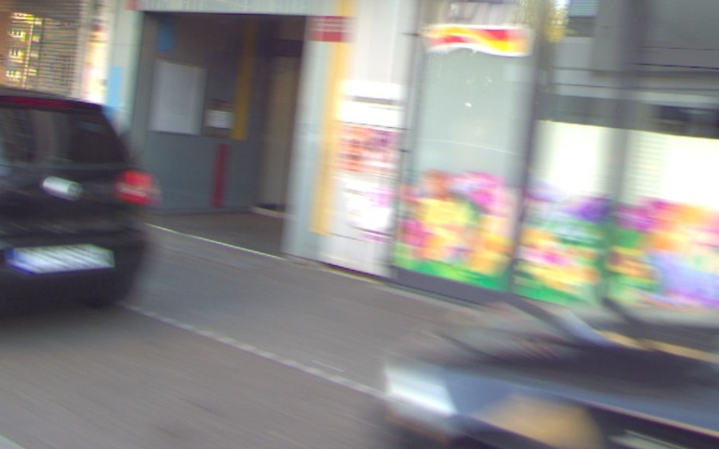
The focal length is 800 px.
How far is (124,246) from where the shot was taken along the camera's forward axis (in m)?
5.35

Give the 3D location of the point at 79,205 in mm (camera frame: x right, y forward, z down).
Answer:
(-1643, 5137, -122)

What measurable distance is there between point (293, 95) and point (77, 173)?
7444 millimetres

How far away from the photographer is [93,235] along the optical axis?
5286 millimetres

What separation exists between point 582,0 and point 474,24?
1021mm

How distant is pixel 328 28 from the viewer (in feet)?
26.4

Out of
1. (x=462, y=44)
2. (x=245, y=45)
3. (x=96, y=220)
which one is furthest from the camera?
(x=245, y=45)

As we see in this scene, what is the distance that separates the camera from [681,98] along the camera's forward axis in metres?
9.30

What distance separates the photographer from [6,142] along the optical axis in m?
6.21

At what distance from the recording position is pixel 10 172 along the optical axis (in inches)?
192

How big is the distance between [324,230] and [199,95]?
3573 mm

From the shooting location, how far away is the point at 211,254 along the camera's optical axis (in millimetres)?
8723

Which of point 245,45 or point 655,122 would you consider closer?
point 655,122

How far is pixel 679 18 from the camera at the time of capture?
7.82 metres

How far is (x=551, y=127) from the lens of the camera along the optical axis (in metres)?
6.60

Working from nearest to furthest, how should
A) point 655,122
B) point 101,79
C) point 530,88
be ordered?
point 530,88 → point 655,122 → point 101,79

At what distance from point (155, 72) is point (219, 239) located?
2.30 meters

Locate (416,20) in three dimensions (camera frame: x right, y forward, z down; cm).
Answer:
(52, 737, -182)

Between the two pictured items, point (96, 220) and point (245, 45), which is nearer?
point (96, 220)

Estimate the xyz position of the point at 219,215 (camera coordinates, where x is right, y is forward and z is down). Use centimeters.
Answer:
(-185, 1128, -13)

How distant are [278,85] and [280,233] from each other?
9.11ft

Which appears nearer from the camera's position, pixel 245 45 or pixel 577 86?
pixel 577 86

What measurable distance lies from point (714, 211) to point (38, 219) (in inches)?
178
